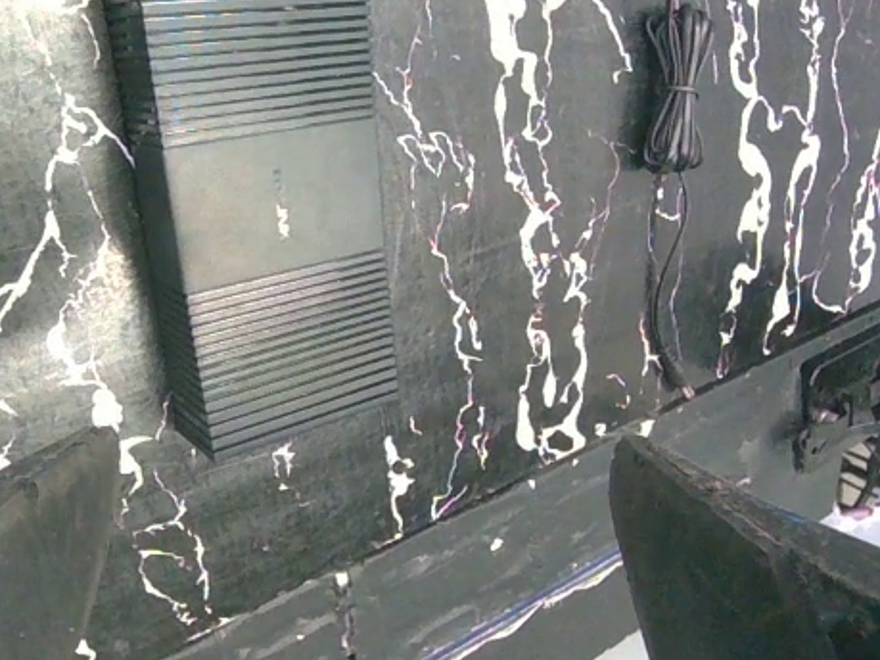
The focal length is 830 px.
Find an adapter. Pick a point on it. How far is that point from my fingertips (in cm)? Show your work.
Where the fingertips would meet: at (361, 448), depth ≈ 14.9 cm
Adapter: at (234, 4), depth ≈ 20.6 cm
Ahead = object depth − fingertip depth = 20.6 − 14.9 = 5.7 cm
Right of the fingertips ≈ -3.2 cm
Down from the fingertips ≈ -10.4 cm
Straight-line distance = √(ahead² + right² + down²) = √(5.7² + (-3.2)² + (-10.4)²) = 12.3 cm
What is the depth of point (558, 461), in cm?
36.6
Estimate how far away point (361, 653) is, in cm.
33.3
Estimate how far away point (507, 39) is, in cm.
28.9
